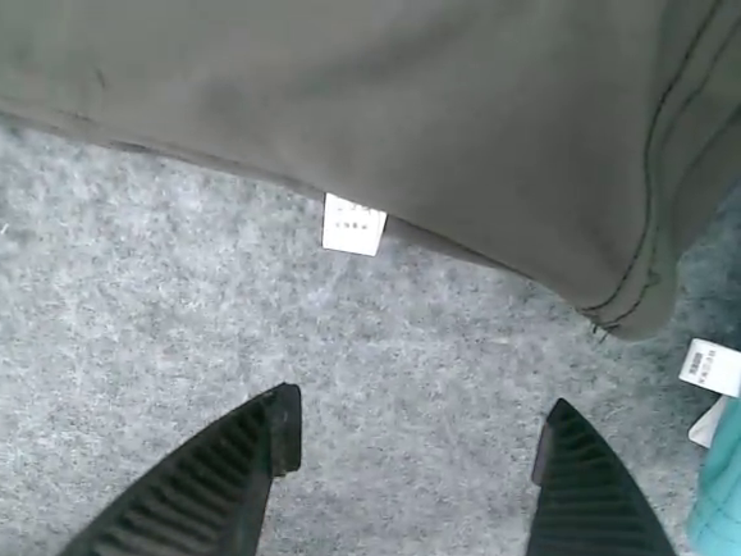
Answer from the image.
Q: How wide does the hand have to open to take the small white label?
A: 1.6 centimeters
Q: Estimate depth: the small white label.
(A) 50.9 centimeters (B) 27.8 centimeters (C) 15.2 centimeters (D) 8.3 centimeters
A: (C) 15.2 centimeters
